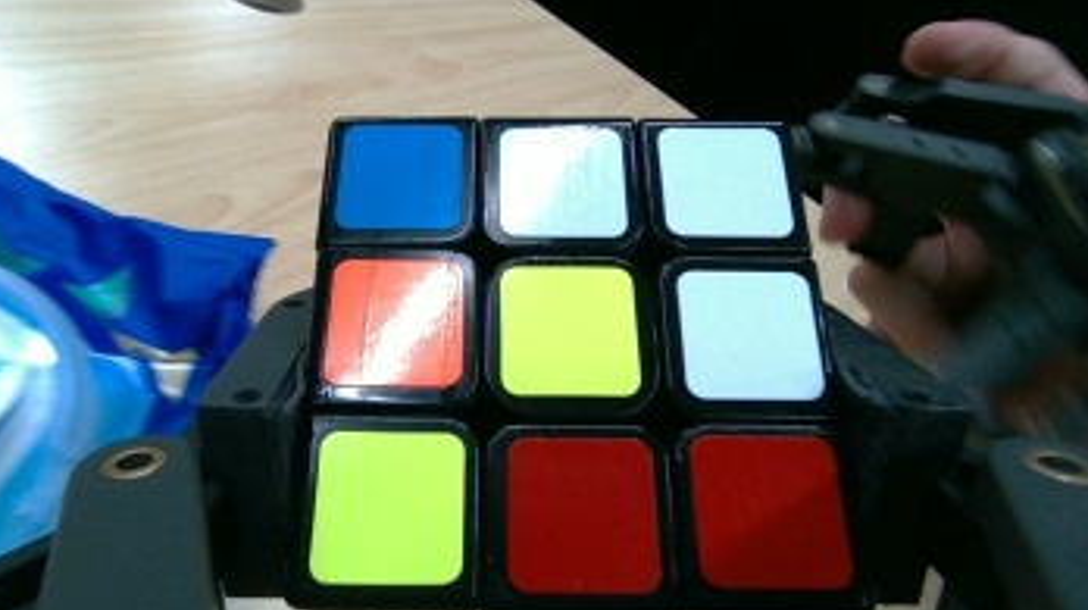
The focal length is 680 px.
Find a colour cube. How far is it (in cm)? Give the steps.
Position in the image: (570, 461)
Opposite edges: (308, 365), (830, 372)
Apparent span = √((830 - 308)² + (372 - 365)²) = 522 px
Physical span ≈ 6.3 cm
Distance from the camera = focal length × physical span / apparent span = 680 × 6.3 / 522 = 8.2 cm
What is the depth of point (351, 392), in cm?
8.1
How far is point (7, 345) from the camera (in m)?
0.16
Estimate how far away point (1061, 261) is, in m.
0.16
